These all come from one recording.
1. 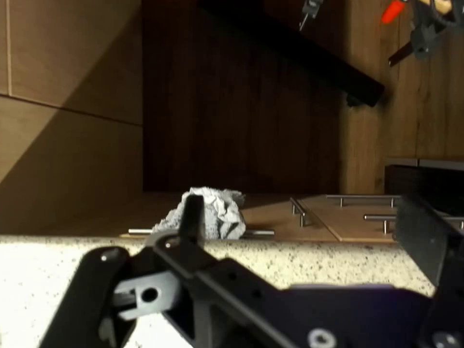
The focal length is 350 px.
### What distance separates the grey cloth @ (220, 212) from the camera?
The grey cloth @ (220, 212) sits about 0.480 m away.

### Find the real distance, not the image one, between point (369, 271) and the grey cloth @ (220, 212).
Looks like 0.198 m.

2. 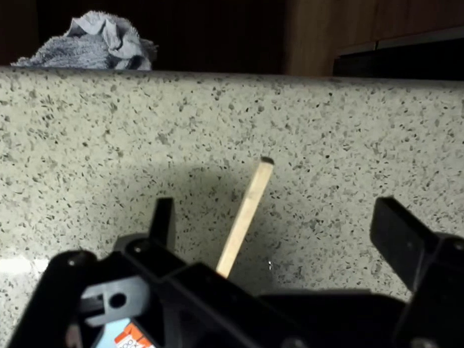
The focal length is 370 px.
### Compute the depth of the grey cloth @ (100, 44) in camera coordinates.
I'd say 0.328 m.

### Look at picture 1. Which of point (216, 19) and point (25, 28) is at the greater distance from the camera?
I'd go with point (216, 19).

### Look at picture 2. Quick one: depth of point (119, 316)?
Point (119, 316) sits about 0.114 m away.

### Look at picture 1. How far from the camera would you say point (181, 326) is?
Approximately 0.108 m.

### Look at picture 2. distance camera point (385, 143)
0.289 m from the camera.

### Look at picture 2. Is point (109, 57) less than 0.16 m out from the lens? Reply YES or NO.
NO.

